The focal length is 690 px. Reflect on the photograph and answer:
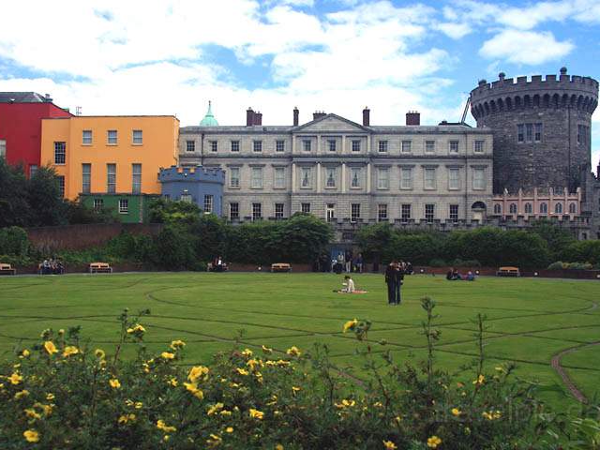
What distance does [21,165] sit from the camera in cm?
5248

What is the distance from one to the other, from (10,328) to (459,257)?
135 feet

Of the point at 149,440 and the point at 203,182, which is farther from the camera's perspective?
the point at 203,182

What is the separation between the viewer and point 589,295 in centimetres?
2730

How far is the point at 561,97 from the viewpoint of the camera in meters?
78.0

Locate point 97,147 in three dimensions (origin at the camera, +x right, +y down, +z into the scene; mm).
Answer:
(-20232, -7746, 68323)

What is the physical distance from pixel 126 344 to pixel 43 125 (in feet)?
199

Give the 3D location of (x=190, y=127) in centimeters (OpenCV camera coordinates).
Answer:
(-1172, -1042, 7345)

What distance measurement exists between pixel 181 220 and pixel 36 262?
51.6ft

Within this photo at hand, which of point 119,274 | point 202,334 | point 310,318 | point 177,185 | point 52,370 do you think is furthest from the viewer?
point 177,185

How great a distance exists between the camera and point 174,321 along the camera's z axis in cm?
1645

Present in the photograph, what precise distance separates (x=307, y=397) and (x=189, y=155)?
6819 centimetres

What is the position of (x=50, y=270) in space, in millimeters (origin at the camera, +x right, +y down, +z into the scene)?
(-14671, 2670, 40001)

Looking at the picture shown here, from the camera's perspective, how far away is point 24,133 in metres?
67.0

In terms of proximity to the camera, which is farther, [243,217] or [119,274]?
[243,217]

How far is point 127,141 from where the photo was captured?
68.8 meters

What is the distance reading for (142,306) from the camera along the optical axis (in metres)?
20.3

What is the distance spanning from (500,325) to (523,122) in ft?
220

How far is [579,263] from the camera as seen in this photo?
47.7 m

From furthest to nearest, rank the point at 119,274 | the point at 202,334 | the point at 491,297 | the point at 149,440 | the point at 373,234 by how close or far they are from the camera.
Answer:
the point at 373,234 → the point at 119,274 → the point at 491,297 → the point at 202,334 → the point at 149,440

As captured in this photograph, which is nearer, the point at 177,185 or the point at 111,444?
the point at 111,444

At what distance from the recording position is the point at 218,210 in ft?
224

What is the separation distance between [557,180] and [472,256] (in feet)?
106
